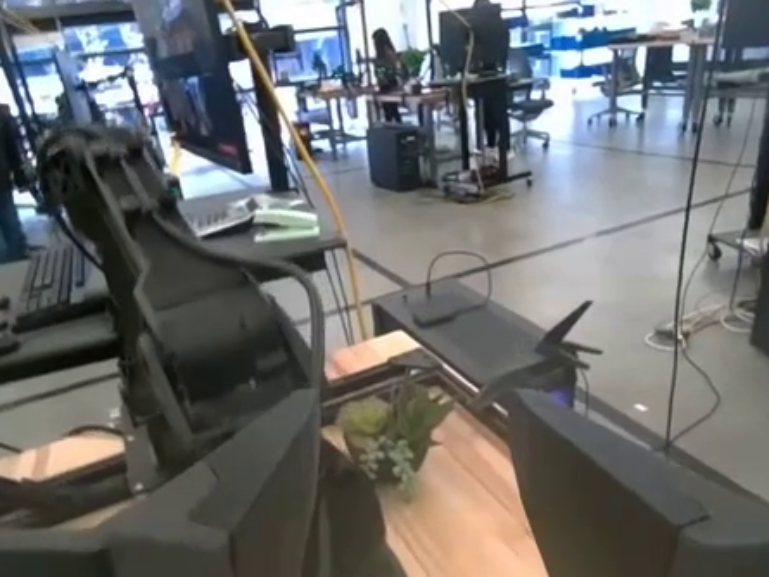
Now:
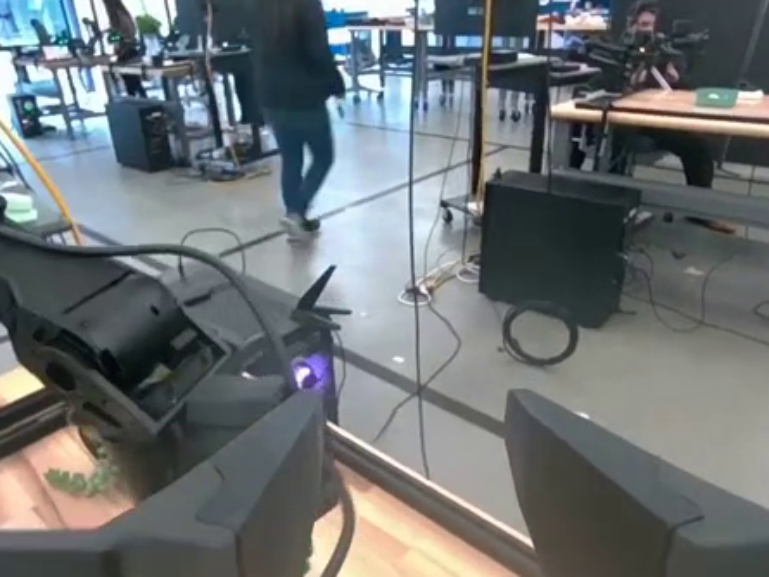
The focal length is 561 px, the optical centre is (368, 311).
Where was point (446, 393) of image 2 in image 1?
[695, 454]
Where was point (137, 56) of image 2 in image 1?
[398, 85]
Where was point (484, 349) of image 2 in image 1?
[752, 413]
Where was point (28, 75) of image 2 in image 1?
[307, 105]
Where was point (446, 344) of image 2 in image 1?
[701, 399]
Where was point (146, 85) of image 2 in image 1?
[402, 111]
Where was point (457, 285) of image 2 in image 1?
[720, 333]
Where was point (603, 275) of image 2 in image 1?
out of view
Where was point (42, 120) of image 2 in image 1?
[313, 143]
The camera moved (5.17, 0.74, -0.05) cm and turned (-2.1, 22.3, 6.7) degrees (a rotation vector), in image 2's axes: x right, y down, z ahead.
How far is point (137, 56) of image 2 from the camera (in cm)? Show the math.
In image 1: (398, 85)
Lens distortion: small
Corrected for the turn = (398, 85) rotated by (2.1, -22.3, -6.7) degrees = (140, 56)
Parallax in x = 140 − 137 = 3 px, too small to triangulate
Depth ≈ 483.5 cm
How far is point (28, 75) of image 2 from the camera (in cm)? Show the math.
In image 1: (307, 105)
Lens distortion: small
Corrected for the turn = (307, 105) rotated by (2.1, -22.3, -6.7) degrees = (30, 74)
Parallax in x = 30 − 28 = 2 px, too small to triangulate
Depth ≈ 522.8 cm
